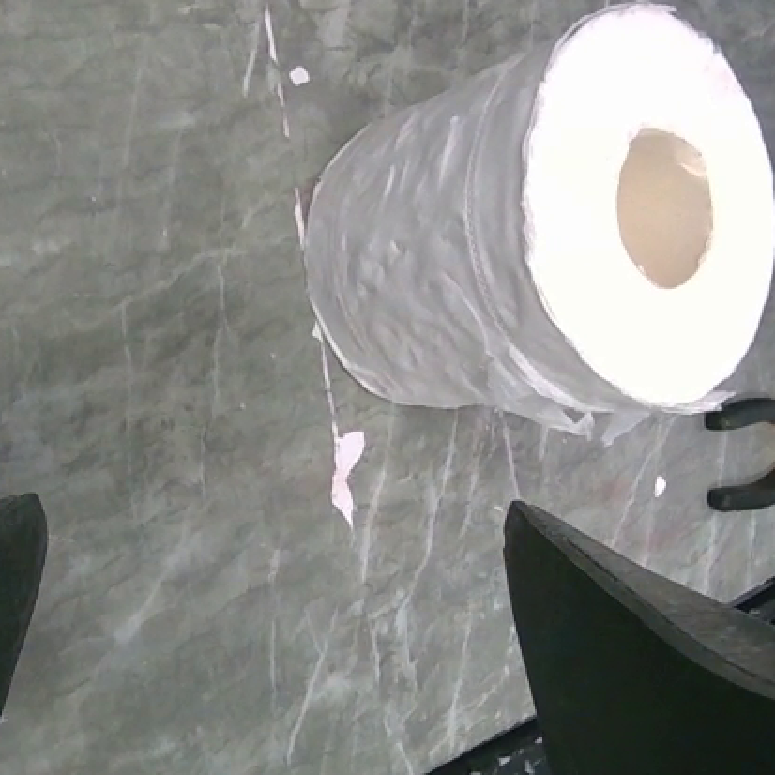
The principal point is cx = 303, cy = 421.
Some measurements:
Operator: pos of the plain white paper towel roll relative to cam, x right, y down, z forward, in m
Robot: (0.054, -0.044, 0.185)
